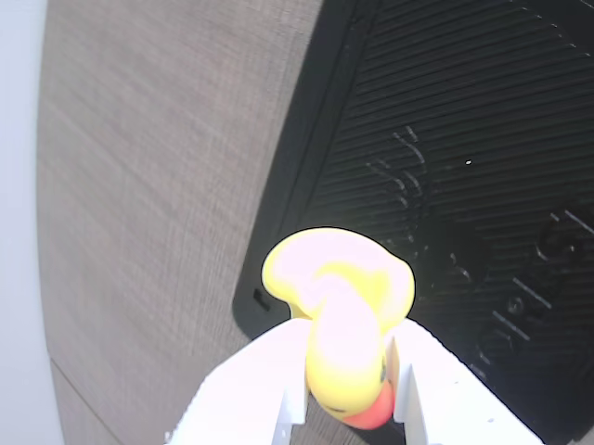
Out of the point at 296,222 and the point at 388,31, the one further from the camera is the point at 296,222.
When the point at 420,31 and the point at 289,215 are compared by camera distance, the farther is the point at 289,215.
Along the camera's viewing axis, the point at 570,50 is 103 millimetres out.
